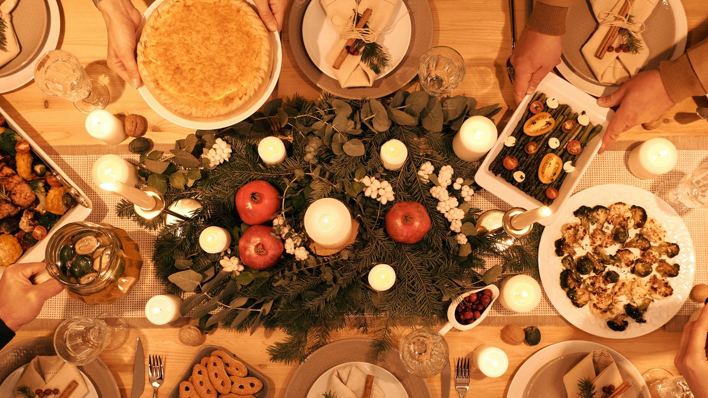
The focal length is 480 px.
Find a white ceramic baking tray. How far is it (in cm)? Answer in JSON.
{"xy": [580, 164], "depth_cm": 84.8}
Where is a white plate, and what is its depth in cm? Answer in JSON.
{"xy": [672, 235], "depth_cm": 87.3}
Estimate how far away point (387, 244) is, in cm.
82.2
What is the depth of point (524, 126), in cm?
86.3
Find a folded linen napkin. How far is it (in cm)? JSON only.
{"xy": [350, 383], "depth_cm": 84.8}
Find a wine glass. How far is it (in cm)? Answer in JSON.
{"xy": [69, 81], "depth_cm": 89.6}
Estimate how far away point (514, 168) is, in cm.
85.8
